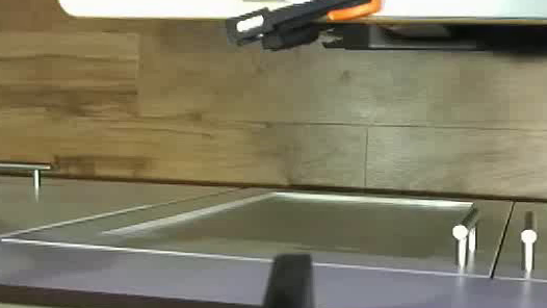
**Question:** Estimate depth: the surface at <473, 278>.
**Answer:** 46.0 centimeters

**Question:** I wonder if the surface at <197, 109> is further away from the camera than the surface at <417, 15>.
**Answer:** Yep

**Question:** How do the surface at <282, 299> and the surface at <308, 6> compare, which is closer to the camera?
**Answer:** The surface at <282, 299>

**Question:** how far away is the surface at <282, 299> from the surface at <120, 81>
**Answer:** 132.5 centimeters

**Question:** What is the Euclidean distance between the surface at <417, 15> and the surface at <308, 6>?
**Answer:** 6.6 centimeters

